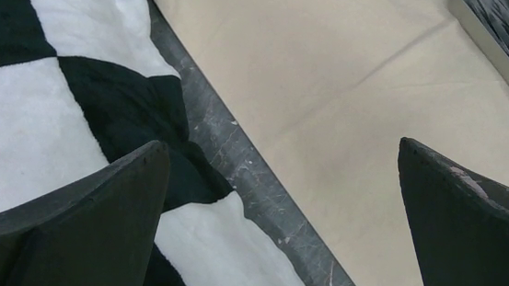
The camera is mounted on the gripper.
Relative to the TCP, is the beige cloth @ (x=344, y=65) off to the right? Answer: Yep.
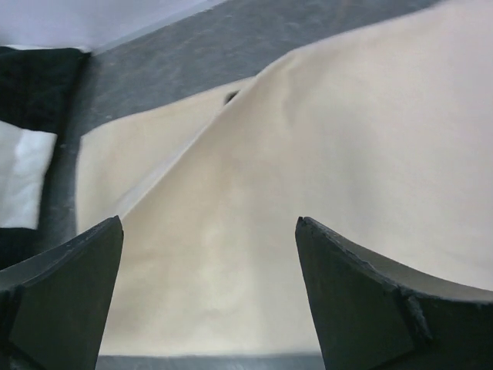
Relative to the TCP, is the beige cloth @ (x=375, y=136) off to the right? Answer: Yep.
